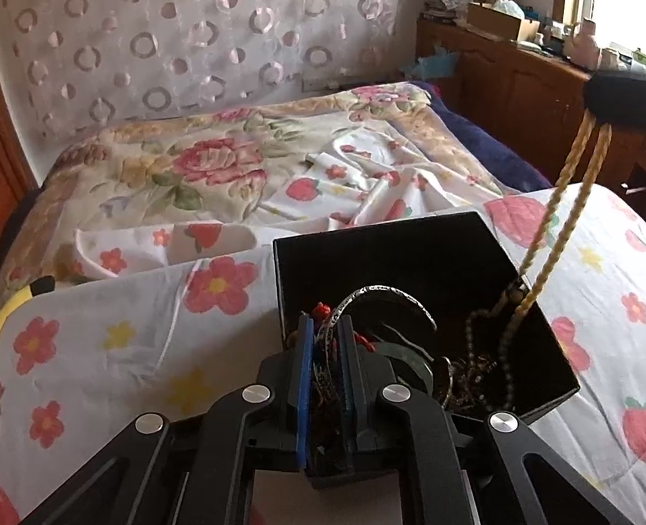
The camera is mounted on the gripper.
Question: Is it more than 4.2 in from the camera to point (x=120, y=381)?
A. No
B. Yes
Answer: B

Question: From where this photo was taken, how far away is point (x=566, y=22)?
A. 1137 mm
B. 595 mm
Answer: A

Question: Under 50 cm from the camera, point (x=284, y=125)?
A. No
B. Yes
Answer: A

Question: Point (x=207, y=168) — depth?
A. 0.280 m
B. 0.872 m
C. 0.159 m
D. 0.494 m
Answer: B

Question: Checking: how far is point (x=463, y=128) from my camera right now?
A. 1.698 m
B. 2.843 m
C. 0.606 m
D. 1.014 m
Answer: D

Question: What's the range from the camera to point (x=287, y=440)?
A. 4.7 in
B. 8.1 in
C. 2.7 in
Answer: C

